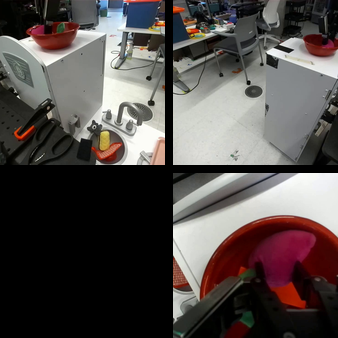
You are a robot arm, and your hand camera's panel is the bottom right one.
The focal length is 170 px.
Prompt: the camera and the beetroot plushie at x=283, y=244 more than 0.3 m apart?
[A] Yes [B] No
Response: B

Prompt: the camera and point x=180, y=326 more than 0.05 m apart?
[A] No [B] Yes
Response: B

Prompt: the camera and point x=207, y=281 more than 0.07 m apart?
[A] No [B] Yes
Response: B

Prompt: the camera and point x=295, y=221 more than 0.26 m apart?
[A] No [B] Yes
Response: A

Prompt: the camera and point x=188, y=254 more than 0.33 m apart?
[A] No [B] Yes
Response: A

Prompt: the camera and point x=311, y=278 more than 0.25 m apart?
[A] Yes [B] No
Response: B

